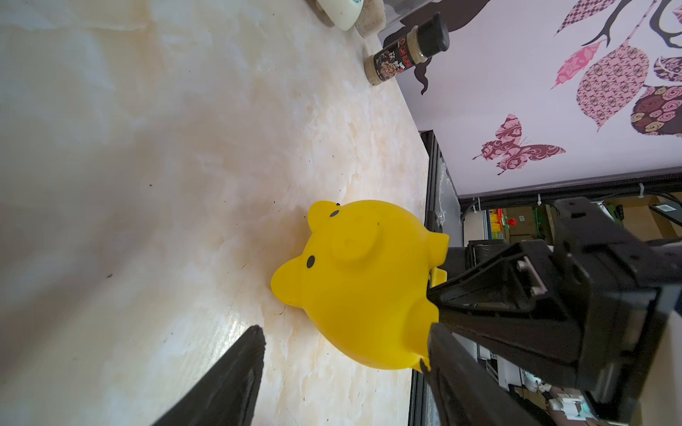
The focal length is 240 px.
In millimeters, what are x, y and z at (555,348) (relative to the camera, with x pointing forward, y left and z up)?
(125, -112, -71)

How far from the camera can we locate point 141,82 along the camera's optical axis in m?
0.124

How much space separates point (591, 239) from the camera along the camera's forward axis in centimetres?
11.8

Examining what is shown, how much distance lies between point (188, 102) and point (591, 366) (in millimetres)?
257

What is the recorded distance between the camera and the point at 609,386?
0.414 ft

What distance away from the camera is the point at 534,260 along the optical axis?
5.85 inches

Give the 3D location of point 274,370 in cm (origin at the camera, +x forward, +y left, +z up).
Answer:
(16.7, 4.8, -10.9)

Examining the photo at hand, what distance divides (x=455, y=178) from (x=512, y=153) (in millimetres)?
149

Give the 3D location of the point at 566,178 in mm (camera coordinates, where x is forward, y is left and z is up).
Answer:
(642, -601, 64)

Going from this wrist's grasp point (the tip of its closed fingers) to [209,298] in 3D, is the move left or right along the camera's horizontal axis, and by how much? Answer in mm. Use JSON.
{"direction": "left", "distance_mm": 77}

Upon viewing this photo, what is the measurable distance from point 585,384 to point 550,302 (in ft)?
0.148

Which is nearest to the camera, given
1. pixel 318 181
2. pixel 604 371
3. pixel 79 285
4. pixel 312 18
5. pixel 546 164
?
pixel 79 285

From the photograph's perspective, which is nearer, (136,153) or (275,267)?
(136,153)

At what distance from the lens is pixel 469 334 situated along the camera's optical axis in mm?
149

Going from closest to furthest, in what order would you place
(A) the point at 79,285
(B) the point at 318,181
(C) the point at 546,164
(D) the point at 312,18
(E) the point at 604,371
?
(A) the point at 79,285 < (E) the point at 604,371 < (B) the point at 318,181 < (D) the point at 312,18 < (C) the point at 546,164

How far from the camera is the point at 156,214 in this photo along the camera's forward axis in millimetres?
122

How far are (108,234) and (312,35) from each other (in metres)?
0.236

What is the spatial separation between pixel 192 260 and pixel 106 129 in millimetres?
71

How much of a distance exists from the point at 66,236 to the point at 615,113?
0.803 m

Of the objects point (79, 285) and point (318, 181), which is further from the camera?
point (318, 181)

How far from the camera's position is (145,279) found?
116mm

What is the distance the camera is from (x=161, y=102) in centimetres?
13.0

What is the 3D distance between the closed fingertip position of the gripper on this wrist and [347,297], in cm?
4.5

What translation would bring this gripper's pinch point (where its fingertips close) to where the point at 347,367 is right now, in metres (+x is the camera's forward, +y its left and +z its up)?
(0.138, -0.005, -0.099)

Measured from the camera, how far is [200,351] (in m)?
0.132

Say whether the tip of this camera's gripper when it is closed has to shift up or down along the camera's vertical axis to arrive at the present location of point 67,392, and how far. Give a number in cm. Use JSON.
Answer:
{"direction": "down", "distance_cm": 1.8}

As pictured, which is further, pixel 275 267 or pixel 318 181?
pixel 318 181
